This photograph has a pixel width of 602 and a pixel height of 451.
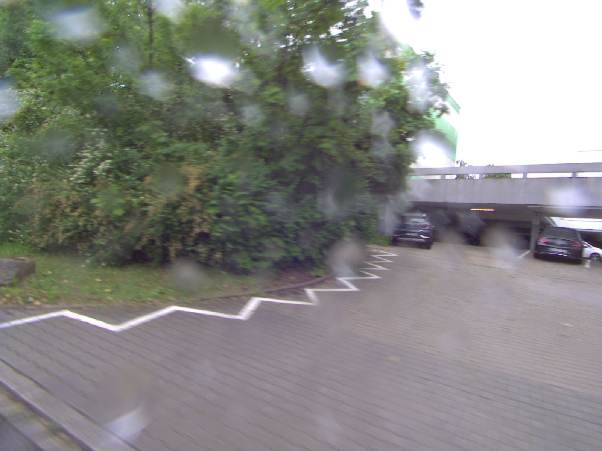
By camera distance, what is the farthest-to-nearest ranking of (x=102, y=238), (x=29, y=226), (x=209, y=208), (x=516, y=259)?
1. (x=516, y=259)
2. (x=29, y=226)
3. (x=102, y=238)
4. (x=209, y=208)

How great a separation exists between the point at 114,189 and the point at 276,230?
289 centimetres

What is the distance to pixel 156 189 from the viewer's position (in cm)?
655

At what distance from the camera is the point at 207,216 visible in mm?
6313

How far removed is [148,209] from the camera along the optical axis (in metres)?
6.32

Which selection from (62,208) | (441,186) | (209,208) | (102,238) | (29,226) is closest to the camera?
(209,208)

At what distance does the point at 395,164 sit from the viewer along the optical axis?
10.9 metres

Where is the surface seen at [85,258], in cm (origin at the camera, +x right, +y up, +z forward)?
(-429, -64, 753)

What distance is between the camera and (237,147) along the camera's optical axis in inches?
317

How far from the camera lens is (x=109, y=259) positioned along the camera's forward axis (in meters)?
6.94

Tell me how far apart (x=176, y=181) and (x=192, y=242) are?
1.03 metres

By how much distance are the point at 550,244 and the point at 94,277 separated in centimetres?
1652

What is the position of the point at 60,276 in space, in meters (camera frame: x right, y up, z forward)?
(-4.01, -0.82, 6.28)

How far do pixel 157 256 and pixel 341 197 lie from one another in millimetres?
4159

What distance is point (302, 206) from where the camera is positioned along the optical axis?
283 inches

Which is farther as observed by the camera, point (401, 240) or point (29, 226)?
point (401, 240)

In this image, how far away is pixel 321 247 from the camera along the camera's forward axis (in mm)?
8284

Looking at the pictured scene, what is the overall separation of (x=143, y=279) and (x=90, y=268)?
126 cm

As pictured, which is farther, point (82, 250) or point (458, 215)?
point (458, 215)

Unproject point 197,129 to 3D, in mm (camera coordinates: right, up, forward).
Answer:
(-2401, 2146, 8787)

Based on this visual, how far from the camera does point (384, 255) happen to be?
478 inches

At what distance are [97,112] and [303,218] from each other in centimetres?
458

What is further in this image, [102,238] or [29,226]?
[29,226]
